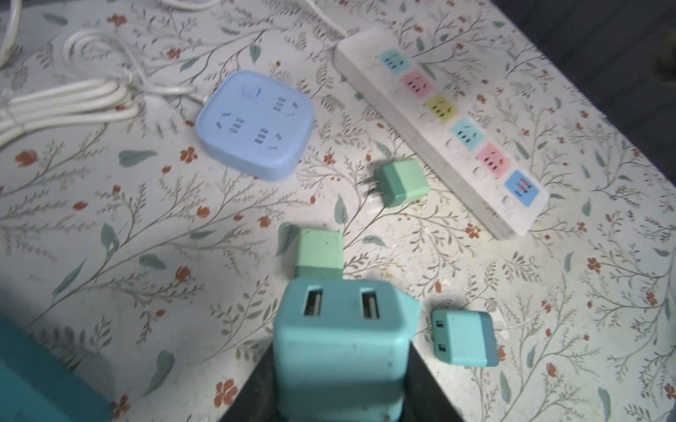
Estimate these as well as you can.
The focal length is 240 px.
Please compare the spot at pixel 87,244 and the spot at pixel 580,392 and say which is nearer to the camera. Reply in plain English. The spot at pixel 87,244 is nearer the lens.
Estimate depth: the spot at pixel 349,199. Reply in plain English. Roughly 256mm from the viewpoint.
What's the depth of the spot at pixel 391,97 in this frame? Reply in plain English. It's roughly 280mm from the lens.
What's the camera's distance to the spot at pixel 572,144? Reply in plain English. Roughly 362mm.
